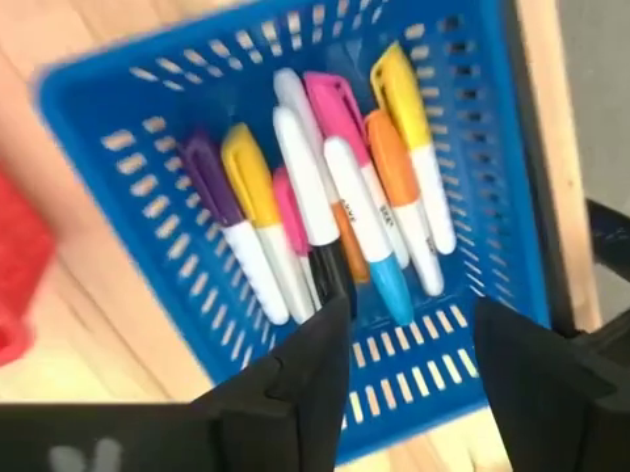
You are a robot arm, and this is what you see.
### Sideways and up-down adjustment to point the claw at the blue marker at pixel (365, 220) in inches?
left 0.5 in and up 0.2 in

### Sideways and up-down adjustment to point the claw at the blue basket at pixel (181, 80)?
1: left 2.7 in and up 2.2 in
2: right 2.7 in and up 2.2 in
3: left 2.7 in and down 2.2 in
4: right 2.7 in and down 2.2 in
1

### What distance along the pointing axis separates the jaws from the blue marker at pixel (365, 220)?
1: 0.8 in
2: 2.4 in
3: 1.4 in
4: 4.2 in
2

### What advance is still needed to bring the fingertips level with the blue basket at pixel (181, 80)?
1: 2.7 in
2: 1.7 in
2

